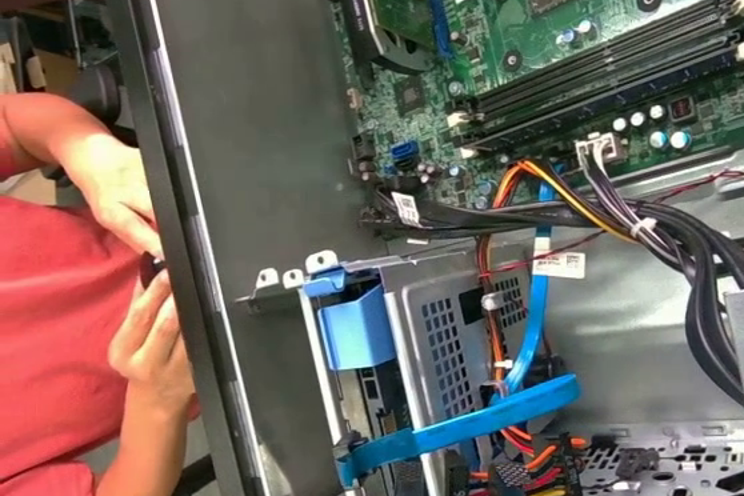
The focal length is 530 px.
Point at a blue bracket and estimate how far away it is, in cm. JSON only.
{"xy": [407, 443], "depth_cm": 16.1}
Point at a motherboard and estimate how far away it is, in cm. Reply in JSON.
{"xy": [487, 62], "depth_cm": 31.1}
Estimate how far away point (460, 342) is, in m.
0.246
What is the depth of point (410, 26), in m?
0.292
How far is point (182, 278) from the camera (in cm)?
23.8
